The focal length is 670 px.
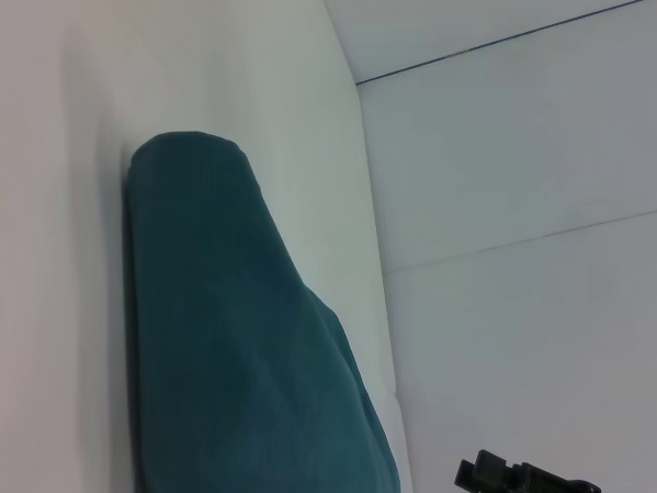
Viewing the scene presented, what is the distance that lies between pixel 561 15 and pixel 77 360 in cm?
102.4

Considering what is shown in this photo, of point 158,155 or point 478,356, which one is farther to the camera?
point 478,356

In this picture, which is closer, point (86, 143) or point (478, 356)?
point (86, 143)

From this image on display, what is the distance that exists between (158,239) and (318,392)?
93 millimetres

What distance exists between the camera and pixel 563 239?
0.919 metres

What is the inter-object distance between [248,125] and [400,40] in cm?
64.8

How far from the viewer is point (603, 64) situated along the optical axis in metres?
1.023

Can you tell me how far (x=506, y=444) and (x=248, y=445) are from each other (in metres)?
0.648

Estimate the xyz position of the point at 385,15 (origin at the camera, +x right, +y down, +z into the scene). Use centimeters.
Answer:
(8.9, -35.9, 105.0)

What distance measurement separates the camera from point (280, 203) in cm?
56.2

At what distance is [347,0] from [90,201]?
0.827 m

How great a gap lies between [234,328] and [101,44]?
0.519 feet

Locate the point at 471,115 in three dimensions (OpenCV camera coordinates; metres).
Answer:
(0.225, -0.207, 1.063)

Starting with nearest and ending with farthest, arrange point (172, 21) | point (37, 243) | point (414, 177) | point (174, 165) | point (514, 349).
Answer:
1. point (37, 243)
2. point (174, 165)
3. point (172, 21)
4. point (514, 349)
5. point (414, 177)

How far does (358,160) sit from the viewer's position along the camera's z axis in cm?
101.6

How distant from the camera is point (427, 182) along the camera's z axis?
104.1 cm

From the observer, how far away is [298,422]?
0.274 meters

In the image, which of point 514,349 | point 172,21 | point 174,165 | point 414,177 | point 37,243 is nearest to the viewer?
point 37,243

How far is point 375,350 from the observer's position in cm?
82.4

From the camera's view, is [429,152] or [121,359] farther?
[429,152]

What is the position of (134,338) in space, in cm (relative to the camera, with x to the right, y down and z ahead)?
(-8.5, 4.0, 29.2)

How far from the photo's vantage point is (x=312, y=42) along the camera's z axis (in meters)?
0.854

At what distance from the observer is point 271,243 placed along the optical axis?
0.941 feet
